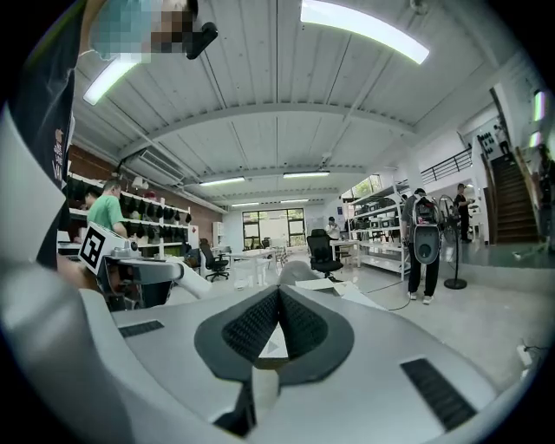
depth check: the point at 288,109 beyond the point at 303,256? no
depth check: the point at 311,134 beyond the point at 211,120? yes
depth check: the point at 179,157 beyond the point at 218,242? no
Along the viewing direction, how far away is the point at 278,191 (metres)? 5.10 m
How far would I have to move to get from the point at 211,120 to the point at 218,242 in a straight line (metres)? 4.51 m
